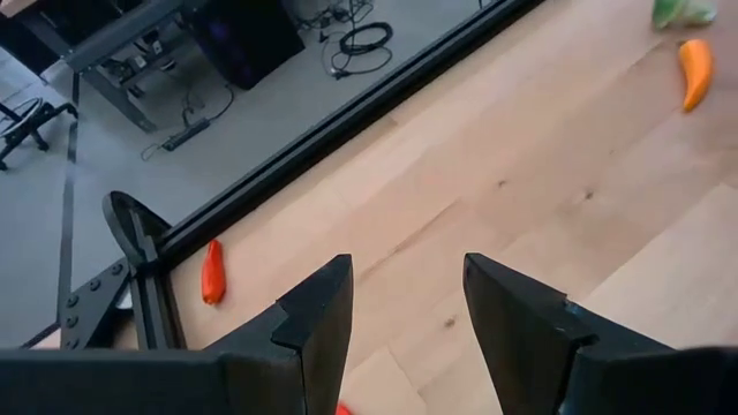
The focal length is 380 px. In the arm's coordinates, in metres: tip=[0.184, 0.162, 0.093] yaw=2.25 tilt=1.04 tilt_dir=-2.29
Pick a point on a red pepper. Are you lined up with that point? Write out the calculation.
Red pepper: pixel (213, 269)
Where the gripper would land, going straight down: (452, 372)
Gap right in the picture ≈ -0.162 m
Gap up in the picture ≈ 0.083 m
Picture right, in the arm's axes = (cos(yaw), sin(yaw)) = (cos(2.25), sin(2.25)) = (-0.628, 0.778)
Picture up, in the arm's axes = (-sin(yaw), cos(yaw)) = (-0.778, -0.628)
Move = gap right × picture right + gap up × picture up = -0.162 × (-0.628, 0.778) + 0.083 × (-0.778, -0.628) = (0.037, -0.178) m
Goal = tip + move = (0.184, 0.162) + (0.037, -0.178) = (0.221, -0.016) m
Length of the move = √(0.037² + (-0.178)²) = 0.182 m
Lined up (within 0.02 m)? 0.182 ≥ 0.02, so no
